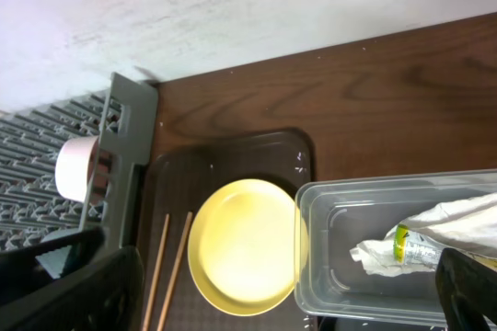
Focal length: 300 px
### The round yellow plate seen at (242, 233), relative to the gripper: left side or right side?
1) right
2) left
2

### if the hand moves 69 cm straight ahead, does it still fall short of the chopstick seen at (189, 217)
1) Yes
2) No
2

### State whether the chopstick seen at (189, 217) appears left or right of the gripper.
1) right
2) left
2

### how far is the round yellow plate in front of gripper along the direction its pointing
1) 61 cm
2) 14 cm
3) 29 cm
4) 130 cm
3

